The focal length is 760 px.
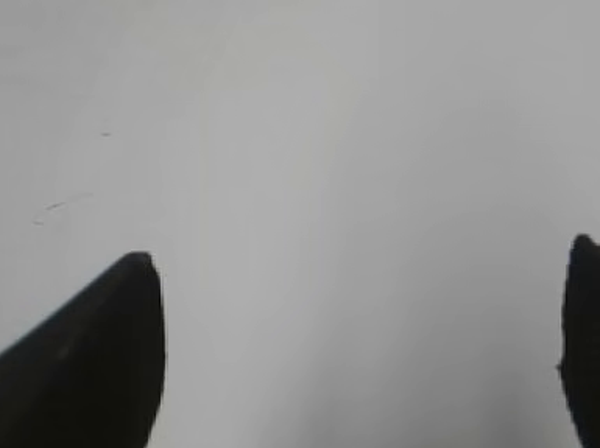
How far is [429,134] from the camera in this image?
0.398 meters

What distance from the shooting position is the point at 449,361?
340 mm

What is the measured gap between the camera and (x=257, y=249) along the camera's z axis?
369mm

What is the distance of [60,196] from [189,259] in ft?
0.242

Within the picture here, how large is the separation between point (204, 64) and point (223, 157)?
0.064 meters

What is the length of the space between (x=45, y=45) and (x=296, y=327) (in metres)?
0.219

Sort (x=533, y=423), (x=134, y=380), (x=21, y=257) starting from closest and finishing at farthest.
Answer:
(x=134, y=380) → (x=533, y=423) → (x=21, y=257)

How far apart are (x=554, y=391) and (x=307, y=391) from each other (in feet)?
0.346

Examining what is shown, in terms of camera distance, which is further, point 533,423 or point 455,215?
point 455,215

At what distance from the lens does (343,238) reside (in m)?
0.370

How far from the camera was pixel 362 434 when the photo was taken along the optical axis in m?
0.327

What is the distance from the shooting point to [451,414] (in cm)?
32.9

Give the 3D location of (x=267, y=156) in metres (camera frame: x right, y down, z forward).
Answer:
(-0.017, -0.035, 0.394)

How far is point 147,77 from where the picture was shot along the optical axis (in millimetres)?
422

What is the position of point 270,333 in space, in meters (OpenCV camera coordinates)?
(-0.013, 0.048, 0.349)

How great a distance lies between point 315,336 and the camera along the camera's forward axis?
348 millimetres

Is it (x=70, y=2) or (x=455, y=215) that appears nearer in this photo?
(x=455, y=215)

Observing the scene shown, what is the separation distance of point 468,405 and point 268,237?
119 millimetres

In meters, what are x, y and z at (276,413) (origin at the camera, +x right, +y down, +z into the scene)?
(-0.009, 0.078, 0.333)

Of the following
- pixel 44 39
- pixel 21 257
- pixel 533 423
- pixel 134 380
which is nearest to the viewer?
pixel 134 380

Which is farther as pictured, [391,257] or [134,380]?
[391,257]

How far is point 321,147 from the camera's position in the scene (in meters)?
0.397

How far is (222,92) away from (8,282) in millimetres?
139
